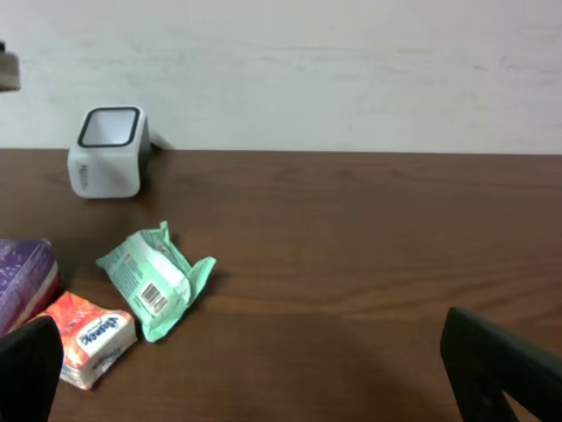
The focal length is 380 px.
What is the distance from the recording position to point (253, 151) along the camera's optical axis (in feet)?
2.00

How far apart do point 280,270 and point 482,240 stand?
223mm

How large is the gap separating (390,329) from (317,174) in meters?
0.28

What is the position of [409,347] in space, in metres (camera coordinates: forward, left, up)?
(0.299, -0.097, -0.104)

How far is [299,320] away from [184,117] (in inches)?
15.53

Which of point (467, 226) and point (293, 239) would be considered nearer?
point (293, 239)

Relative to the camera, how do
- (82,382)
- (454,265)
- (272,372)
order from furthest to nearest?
(454,265) → (272,372) → (82,382)

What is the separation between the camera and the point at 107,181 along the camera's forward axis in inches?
18.00

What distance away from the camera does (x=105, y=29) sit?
515 mm

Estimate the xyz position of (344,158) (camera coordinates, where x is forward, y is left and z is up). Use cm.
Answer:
(59.6, -9.6, 8.0)

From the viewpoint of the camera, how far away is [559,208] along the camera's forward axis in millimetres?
491

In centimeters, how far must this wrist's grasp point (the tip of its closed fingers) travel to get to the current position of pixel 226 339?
21.5

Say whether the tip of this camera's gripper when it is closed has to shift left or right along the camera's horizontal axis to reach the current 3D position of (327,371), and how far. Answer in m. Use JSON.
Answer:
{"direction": "right", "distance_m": 0.042}

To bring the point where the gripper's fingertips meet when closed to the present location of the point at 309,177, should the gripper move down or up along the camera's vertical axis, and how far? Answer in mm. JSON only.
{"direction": "up", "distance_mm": 81}

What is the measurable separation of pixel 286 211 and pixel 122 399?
0.27 m

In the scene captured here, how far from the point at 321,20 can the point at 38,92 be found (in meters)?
0.44

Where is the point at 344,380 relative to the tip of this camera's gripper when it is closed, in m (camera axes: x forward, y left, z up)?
(0.177, -0.054, -0.084)

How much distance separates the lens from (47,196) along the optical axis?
471 mm

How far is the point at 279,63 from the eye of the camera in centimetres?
54.9

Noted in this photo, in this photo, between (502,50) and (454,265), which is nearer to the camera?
(454,265)

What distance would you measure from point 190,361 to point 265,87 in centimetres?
41.6

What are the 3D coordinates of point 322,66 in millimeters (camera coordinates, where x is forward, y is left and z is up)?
(553, -59, 208)

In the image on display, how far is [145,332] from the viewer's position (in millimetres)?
280

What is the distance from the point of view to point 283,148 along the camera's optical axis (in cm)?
61.7

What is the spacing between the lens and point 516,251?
0.41 m

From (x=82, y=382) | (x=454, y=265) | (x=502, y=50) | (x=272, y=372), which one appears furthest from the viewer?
(x=502, y=50)

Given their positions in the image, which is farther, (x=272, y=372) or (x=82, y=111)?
(x=82, y=111)
